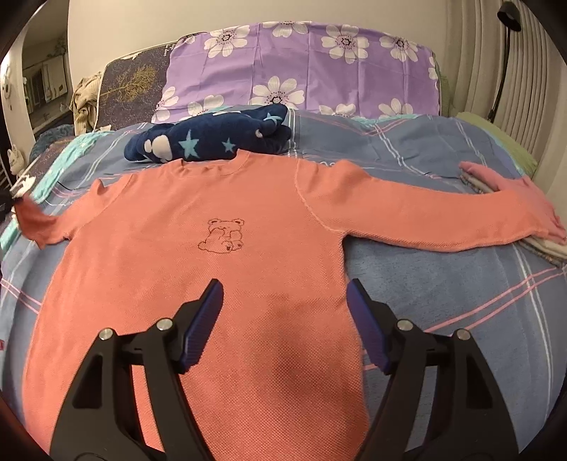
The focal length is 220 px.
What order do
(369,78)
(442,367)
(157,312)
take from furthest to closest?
1. (369,78)
2. (157,312)
3. (442,367)

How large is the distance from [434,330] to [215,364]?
0.190 m

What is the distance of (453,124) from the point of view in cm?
53.8

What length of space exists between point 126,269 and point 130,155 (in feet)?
1.264

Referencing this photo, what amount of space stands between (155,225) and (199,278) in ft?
0.361

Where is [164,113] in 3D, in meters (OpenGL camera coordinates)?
(-0.572, 0.533, -0.834)

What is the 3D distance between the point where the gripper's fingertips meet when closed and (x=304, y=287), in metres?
0.061

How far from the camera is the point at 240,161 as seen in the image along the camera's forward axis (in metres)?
0.341

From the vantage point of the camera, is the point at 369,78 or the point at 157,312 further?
the point at 369,78

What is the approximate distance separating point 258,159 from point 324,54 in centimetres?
86.7

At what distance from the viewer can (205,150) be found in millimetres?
376

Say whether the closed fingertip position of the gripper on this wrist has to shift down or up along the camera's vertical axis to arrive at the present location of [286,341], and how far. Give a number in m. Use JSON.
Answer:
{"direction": "down", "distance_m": 0.053}

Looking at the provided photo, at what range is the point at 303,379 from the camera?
0.128 metres

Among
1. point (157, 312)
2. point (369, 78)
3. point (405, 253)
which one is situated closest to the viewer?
point (157, 312)

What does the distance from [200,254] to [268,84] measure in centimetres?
92.0

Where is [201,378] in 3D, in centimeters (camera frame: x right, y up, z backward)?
(-6.2, -11.5, -12.5)

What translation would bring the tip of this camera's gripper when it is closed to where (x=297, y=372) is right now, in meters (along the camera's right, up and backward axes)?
(0.009, -0.070, -0.003)

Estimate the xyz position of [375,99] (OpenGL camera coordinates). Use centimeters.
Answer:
(43.9, 60.0, -85.1)

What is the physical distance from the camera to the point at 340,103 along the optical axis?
85.1cm

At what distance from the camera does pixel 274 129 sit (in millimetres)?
412

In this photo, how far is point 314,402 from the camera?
4.49 inches

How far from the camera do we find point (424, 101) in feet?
2.714

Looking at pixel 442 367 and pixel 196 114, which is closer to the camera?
pixel 442 367

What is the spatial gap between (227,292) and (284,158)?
0.235 meters

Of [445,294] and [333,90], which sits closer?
[445,294]

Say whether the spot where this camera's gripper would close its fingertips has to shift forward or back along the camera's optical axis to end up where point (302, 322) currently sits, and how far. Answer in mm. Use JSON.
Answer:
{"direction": "forward", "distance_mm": 33}

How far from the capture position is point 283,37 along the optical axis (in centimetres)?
76.6
